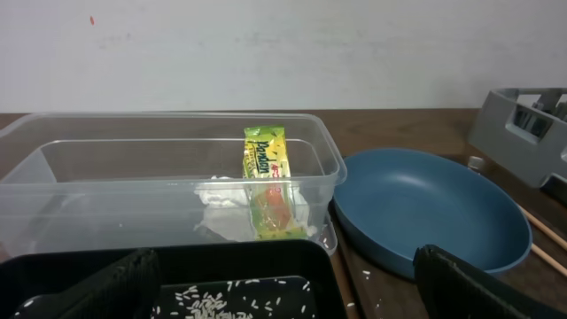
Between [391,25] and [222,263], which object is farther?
[391,25]

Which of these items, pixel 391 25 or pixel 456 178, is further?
pixel 391 25

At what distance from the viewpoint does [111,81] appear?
0.533 m

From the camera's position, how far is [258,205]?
25.0 cm

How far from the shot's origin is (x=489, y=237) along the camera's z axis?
306 millimetres

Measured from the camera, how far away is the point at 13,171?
0.268 m

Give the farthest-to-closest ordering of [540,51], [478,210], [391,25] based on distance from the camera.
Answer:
[540,51] > [391,25] > [478,210]

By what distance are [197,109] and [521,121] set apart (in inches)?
22.51

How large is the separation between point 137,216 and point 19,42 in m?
0.471

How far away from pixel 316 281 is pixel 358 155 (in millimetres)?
180

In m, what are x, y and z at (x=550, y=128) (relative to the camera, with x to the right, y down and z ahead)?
(0.372, -0.043, 0.400)

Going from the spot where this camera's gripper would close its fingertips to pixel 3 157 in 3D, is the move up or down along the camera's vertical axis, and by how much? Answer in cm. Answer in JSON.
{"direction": "up", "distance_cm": 3.6}

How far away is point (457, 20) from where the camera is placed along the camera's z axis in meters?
0.585

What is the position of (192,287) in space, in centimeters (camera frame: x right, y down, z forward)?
(-8.3, 11.4, 25.5)

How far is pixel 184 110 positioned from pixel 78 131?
0.908 feet

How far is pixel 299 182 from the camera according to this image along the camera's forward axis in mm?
237

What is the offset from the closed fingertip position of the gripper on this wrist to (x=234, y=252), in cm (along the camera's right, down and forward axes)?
(-4.4, 4.8, 15.6)

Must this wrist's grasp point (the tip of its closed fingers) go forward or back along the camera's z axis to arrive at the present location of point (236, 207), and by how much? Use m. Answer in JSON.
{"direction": "forward", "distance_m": 0.153}

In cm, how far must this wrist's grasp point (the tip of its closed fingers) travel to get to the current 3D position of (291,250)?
17.1

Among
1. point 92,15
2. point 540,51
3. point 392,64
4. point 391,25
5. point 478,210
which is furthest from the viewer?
point 540,51

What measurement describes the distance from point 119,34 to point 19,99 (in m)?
0.229

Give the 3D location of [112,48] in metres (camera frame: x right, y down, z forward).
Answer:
(-0.307, -0.198, 0.506)

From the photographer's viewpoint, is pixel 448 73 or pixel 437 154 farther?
pixel 448 73

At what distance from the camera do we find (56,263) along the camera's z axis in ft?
0.756

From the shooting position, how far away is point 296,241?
256 mm

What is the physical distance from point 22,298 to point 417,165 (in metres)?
0.437

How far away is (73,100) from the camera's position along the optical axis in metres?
0.540
